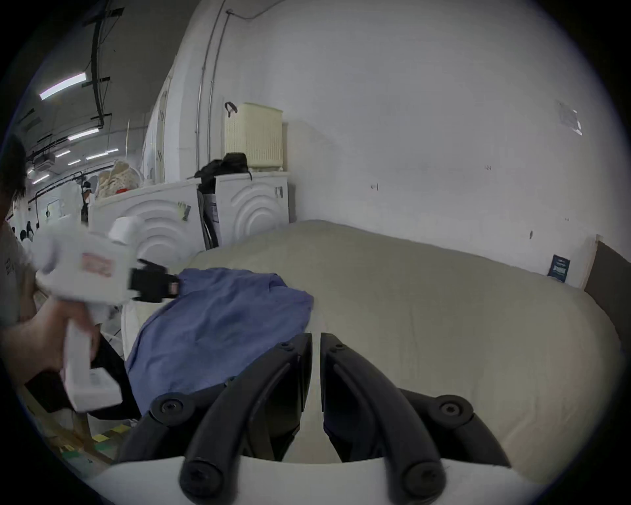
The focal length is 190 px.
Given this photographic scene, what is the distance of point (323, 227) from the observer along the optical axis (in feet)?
3.655

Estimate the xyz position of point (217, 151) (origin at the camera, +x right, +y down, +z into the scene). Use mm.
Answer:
(-965, -1002, 1502)

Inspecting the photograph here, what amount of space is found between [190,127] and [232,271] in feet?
5.270

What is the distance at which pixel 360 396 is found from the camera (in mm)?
53

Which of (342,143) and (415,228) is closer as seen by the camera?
(415,228)

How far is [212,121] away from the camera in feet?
4.391

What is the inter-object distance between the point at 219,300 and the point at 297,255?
34.4cm

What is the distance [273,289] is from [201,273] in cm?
28.0

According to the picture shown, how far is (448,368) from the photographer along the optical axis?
0.766 feet

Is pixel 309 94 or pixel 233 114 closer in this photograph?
pixel 233 114

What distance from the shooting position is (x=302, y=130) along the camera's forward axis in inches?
46.10

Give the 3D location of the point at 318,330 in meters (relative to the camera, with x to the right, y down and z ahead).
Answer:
(0.007, 0.156, 0.353)

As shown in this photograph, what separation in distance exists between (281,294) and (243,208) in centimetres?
71.3

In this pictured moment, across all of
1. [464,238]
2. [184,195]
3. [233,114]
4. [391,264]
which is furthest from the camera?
[233,114]

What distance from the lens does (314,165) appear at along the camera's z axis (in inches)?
47.85

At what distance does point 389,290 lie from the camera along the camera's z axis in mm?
478

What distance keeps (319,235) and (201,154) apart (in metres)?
1.441

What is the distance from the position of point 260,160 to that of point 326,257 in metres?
0.852

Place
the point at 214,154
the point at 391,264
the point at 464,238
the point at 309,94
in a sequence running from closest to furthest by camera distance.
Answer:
the point at 391,264 → the point at 464,238 → the point at 309,94 → the point at 214,154

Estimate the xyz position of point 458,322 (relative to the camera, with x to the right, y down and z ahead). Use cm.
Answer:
(33.3, 16.2, 33.2)

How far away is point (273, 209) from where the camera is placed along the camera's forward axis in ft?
3.913

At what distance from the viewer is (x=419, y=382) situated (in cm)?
22.2
